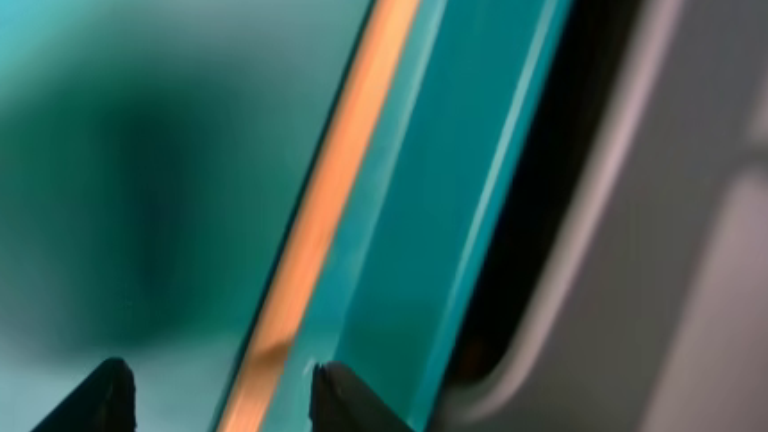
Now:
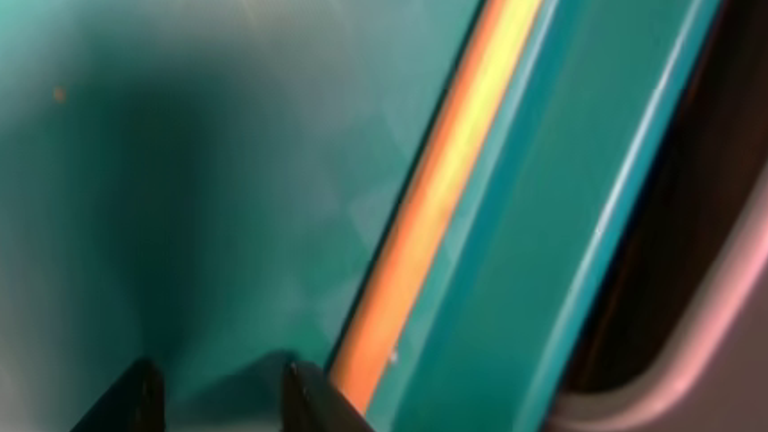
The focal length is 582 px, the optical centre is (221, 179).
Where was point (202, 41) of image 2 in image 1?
[120, 96]
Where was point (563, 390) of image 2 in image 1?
[446, 381]
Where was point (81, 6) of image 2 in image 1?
[12, 73]
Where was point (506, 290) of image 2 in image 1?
[399, 296]
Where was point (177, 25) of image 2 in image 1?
[97, 84]
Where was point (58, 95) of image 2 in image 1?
out of view
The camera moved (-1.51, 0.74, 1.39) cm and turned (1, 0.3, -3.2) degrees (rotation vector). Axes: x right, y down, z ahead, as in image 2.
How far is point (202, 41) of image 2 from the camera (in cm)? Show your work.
Match in image 1: (120, 96)
Lens distortion: small
Corrected for the turn = (120, 96) rotated by (-1, -0.3, 3.2) degrees = (122, 101)
Parallax in x = 122 − 202 = -80 px
Pixels from centre = 122 − 221 = -99 px
Depth = (focal length × move right − pixels from centre × move ahead) ÷ parallax = (582 × (-1.51) − (-99) × 1.39) ÷ (-80) = (-878.82 − (-137.61)) ÷ (-80) = -741.21 ÷ (-80) = 9.3 cm
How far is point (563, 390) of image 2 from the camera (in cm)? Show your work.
Match in image 1: (446, 381)
Lens distortion: small
Corrected for the turn = (446, 381) rotated by (-1, -0.3, 3.2) degrees = (432, 404)
Parallax in x = 432 − 563 = -131 px
Pixels from centre = 432 − 221 = 211 px
Depth = (focal length × move right − pixels from centre × move ahead) ÷ parallax = (582 × (-1.51) − 211 × 1.39) ÷ (-131) = (-878.82 − 293.29) ÷ (-131) = -1172.11 ÷ (-131) = 8.9 cm
